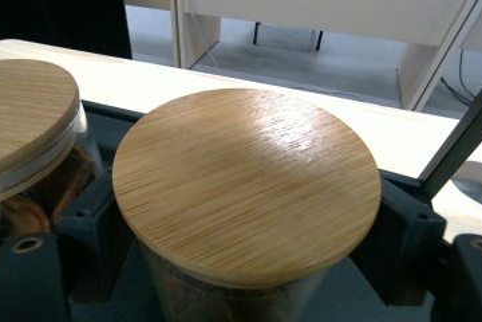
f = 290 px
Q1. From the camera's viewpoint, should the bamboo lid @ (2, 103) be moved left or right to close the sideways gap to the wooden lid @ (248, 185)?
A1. right

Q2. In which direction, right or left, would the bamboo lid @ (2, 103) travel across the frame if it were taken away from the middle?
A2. left

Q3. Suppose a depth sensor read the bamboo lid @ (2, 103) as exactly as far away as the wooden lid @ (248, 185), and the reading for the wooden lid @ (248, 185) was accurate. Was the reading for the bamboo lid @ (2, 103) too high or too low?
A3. too low

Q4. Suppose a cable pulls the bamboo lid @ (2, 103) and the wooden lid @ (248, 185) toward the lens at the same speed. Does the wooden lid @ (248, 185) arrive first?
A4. yes

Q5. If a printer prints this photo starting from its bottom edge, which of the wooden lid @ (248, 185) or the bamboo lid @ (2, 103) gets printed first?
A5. the wooden lid

